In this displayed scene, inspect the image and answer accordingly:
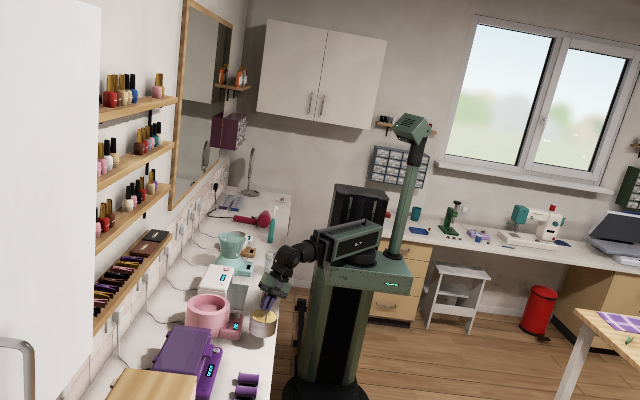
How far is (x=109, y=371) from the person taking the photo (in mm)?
1275

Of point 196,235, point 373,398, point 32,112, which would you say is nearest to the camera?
point 32,112

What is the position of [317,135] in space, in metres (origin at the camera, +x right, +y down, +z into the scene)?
(-0.019, -0.488, 3.317)

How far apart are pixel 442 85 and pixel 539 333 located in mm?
2113

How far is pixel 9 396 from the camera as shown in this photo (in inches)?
20.59

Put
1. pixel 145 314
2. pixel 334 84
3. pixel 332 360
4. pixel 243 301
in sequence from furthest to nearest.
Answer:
pixel 334 84
pixel 332 360
pixel 243 301
pixel 145 314

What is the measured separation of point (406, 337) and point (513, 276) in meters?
1.182

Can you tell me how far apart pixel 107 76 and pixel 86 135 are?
430mm

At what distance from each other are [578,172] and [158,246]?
3.293 metres

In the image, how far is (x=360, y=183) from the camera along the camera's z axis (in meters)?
3.434

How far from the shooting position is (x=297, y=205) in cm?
346.8

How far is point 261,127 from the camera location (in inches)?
129.37

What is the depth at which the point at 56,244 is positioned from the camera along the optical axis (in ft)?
1.901

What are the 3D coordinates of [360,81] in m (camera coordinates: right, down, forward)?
(0.274, -0.800, 2.963)

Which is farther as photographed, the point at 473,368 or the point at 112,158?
the point at 473,368

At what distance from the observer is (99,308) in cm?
101.3

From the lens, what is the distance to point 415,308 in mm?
3204

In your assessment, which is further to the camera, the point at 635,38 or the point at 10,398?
the point at 635,38

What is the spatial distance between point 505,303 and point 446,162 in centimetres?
139.3

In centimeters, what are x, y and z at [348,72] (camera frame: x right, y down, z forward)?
(19.1, -85.6, 294.4)

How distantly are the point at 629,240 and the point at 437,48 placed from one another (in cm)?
213.4

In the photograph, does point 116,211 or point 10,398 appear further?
point 116,211

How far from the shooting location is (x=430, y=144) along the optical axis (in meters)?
3.364
